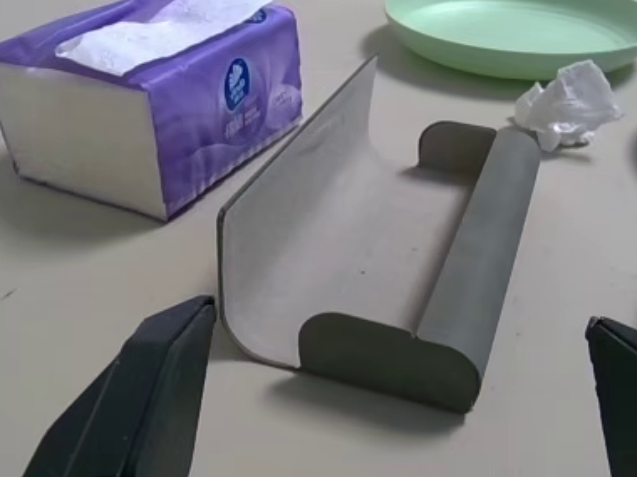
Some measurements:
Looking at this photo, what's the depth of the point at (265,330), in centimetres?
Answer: It's about 23.6 cm away.
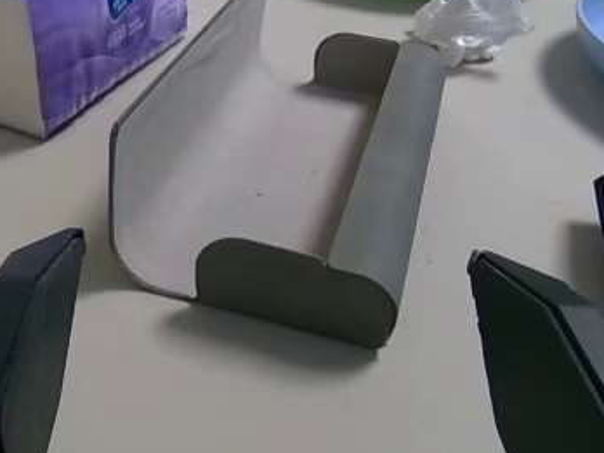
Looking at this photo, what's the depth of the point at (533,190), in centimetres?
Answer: It's about 28.0 cm away.
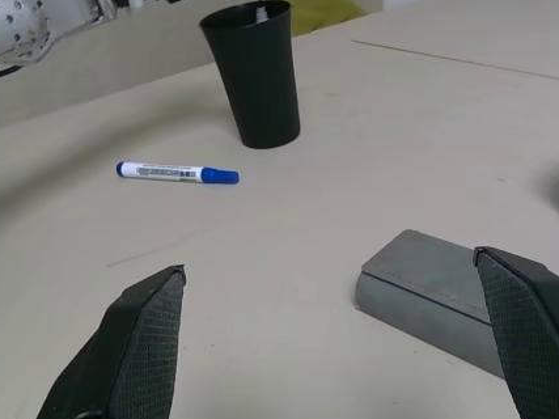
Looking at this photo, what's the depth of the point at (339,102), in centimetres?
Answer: It's about 61.2 cm away.
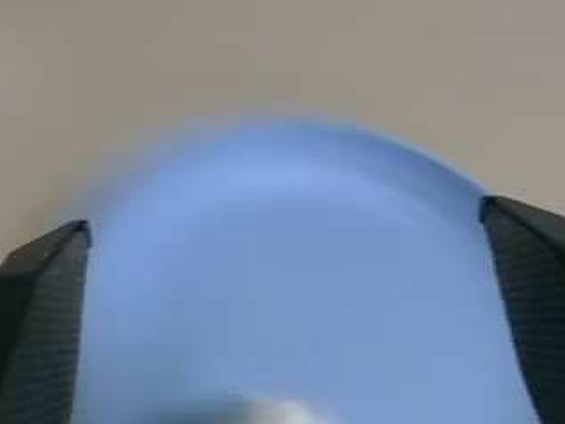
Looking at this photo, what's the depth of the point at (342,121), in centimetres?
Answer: It's about 34.8 cm away.
